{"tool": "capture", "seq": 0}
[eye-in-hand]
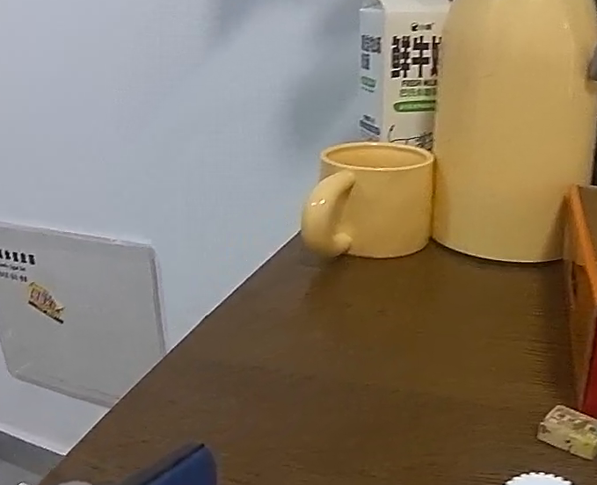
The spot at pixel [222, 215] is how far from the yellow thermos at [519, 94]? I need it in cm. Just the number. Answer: 53.9
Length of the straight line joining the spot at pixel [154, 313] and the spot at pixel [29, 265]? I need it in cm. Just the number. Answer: 27.9
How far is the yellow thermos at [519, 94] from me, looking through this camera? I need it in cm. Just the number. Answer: 47.2
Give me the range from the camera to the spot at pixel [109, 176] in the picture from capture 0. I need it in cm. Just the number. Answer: 99.0
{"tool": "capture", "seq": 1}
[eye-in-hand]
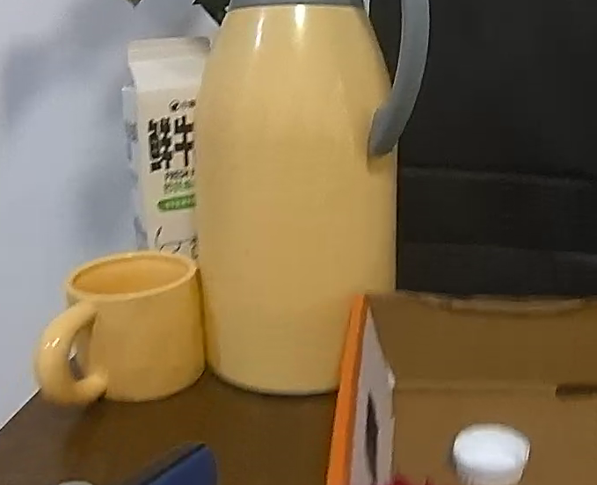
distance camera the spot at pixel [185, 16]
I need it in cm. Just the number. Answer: 64.9
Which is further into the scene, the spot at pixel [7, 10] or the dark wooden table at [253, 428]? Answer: spot at pixel [7, 10]
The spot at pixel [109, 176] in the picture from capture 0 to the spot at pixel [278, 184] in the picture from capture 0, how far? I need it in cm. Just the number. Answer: 29.1
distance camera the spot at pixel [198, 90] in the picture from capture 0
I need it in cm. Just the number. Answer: 88.3
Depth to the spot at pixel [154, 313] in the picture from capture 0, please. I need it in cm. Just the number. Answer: 103.5
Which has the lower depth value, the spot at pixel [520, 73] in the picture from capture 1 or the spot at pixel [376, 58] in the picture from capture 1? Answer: spot at pixel [376, 58] in the picture from capture 1
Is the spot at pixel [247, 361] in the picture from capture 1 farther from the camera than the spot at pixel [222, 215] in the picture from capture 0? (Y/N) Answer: N
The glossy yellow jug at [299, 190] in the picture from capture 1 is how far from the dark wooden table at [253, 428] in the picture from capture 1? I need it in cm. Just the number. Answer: 14.9
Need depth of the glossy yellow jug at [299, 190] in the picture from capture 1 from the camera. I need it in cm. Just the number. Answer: 39.7
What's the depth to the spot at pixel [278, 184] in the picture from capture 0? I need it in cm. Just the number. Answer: 88.1
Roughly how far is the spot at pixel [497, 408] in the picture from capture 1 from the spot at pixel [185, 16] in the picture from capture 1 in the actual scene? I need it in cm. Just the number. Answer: 49.1
